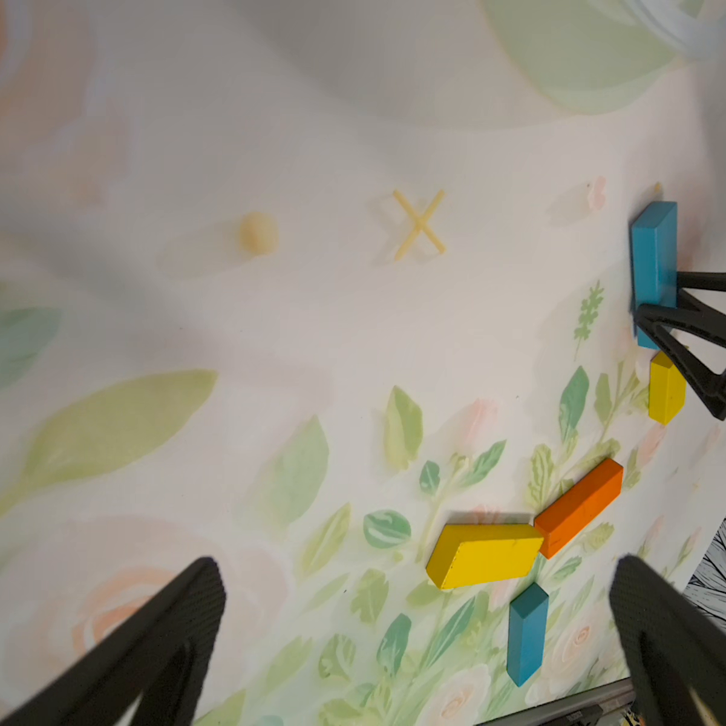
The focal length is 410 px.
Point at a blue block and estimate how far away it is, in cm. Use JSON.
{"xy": [654, 228], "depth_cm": 23.5}
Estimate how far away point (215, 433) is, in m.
0.141
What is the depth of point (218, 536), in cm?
15.4
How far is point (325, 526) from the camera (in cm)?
18.2
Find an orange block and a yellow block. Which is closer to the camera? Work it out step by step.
Orange block: pixel (578, 507), depth ≈ 29.4 cm
Yellow block: pixel (481, 553), depth ≈ 23.9 cm
Comparison: 23.9 < 29.4
Answer: yellow block
